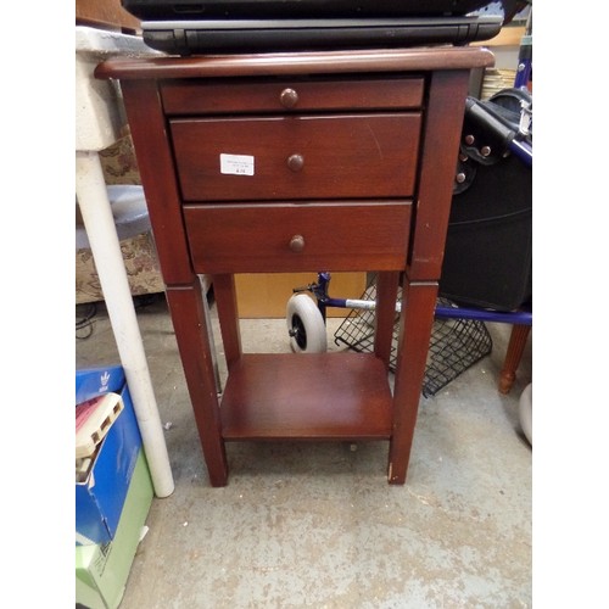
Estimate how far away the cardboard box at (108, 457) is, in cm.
65.7
